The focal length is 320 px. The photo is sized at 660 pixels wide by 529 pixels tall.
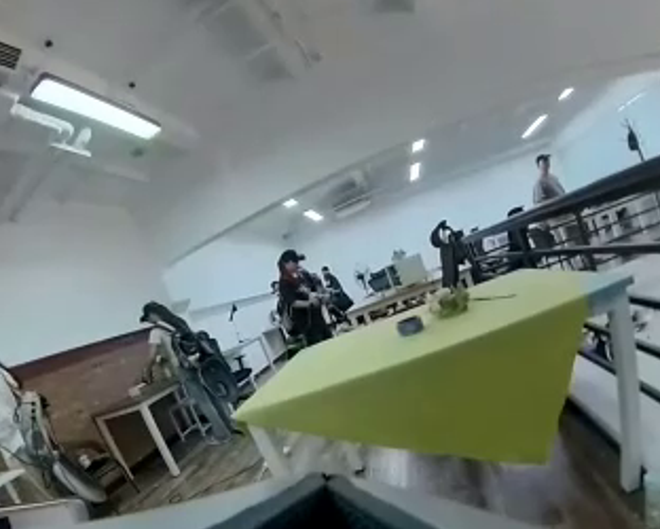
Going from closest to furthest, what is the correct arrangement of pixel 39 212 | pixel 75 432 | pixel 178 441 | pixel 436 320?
pixel 436 320 → pixel 75 432 → pixel 39 212 → pixel 178 441

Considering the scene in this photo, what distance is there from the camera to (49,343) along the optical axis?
2325 millimetres

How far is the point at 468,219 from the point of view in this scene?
6.678 metres

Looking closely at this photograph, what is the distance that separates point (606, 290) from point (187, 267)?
486.7 centimetres

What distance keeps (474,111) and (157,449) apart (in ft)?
16.046

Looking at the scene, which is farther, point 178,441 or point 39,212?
point 178,441

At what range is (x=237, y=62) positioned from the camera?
9.754 feet

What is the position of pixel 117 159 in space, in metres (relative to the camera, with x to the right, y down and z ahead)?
(-2.353, -1.255, 3.213)

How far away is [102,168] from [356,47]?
9.810 ft

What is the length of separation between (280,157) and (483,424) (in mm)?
3327

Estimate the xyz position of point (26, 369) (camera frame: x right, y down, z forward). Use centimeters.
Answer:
(-264.8, 79.0, 203.4)

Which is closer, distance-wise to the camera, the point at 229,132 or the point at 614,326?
the point at 614,326

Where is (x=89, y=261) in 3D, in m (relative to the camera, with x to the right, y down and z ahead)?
(-2.667, -0.127, 3.102)

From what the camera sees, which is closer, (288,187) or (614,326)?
(614,326)

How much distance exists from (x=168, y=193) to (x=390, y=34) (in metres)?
3.147

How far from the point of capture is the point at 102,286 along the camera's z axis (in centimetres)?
313.5

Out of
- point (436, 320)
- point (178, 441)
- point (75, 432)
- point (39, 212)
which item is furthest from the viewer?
point (178, 441)

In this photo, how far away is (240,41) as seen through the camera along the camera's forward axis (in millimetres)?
2733

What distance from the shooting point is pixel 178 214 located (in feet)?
12.513

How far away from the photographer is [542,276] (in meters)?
1.090

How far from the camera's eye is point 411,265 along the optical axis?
9.403 ft

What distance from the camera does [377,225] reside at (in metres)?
7.226

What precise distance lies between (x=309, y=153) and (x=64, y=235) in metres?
2.791
